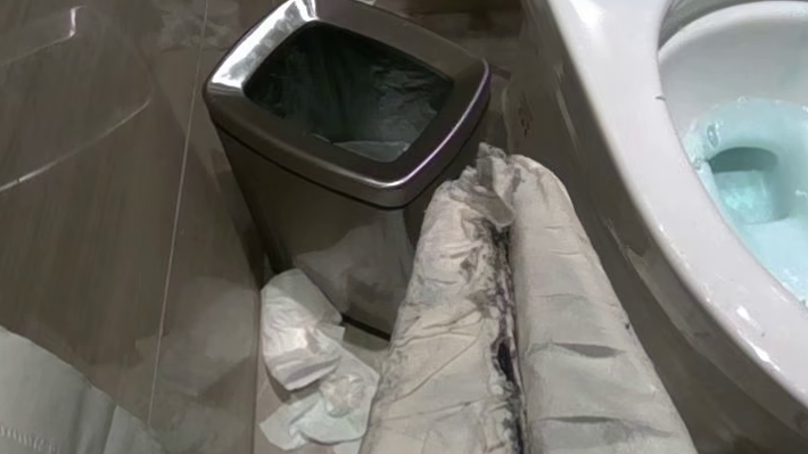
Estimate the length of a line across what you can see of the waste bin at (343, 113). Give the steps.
Physical span ≈ 29.9 cm
Opposite edges: (272, 262), (391, 14)
Span in pixels = sqrt((391 - 272)^2 + (262 - 14)^2) = 275 px
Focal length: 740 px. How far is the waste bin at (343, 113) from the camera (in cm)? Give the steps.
Distance from the camera = focal length * physical span / span in pixels = 740 * 29.9 / 275 = 80.5 cm
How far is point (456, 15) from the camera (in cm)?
116.3
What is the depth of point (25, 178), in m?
0.35
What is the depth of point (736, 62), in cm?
63.2
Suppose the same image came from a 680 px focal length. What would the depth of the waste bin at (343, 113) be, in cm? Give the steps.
Distance from the camera = focal length * physical span / span in pixels = 680 * 29.9 / 275 = 73.9 cm
